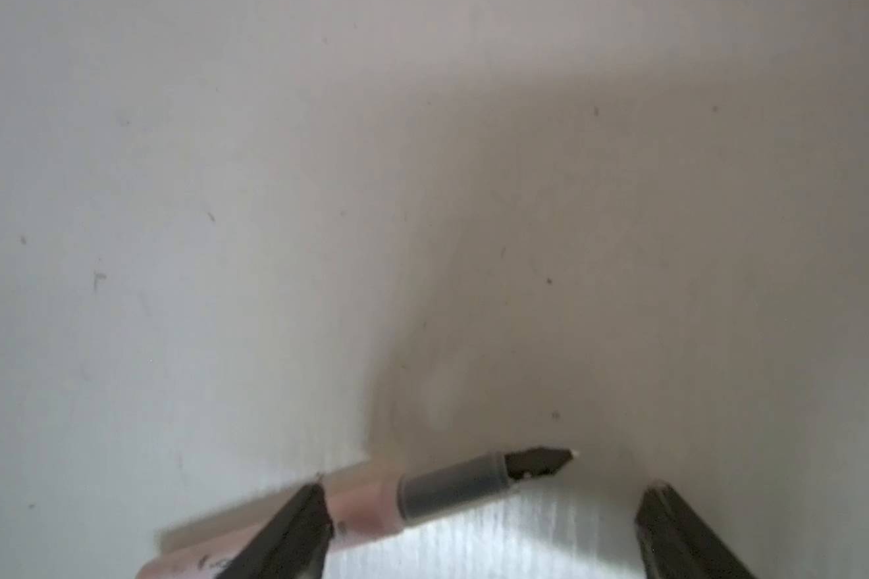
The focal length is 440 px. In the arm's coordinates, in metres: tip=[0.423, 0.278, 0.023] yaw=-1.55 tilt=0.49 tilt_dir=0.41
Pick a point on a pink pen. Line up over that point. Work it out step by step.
Pink pen: pixel (367, 510)
Going straight down, the gripper lands at: (488, 486)
Offset right in the image ≈ -0.030 m
Offset up in the image ≈ -0.008 m
Image right, in the arm's axes = (cos(yaw), sin(yaw)) = (cos(-1.55), sin(-1.55)) = (0.021, -1.000)
Image up, in the arm's axes = (-sin(yaw), cos(yaw)) = (1.000, 0.021)
Move = offset right × image right + offset up × image up = -0.030 × (0.021, -1.000) + (-0.008) × (1.000, 0.021) = (-0.009, 0.030) m
Goal = tip + move = (0.423, 0.278) + (-0.009, 0.030) = (0.414, 0.308) m
Length of the move = √((-0.009)² + 0.030²) = 0.031 m
Lined up before moving (within 0.02 m)? 0.031 ≥ 0.02, so no
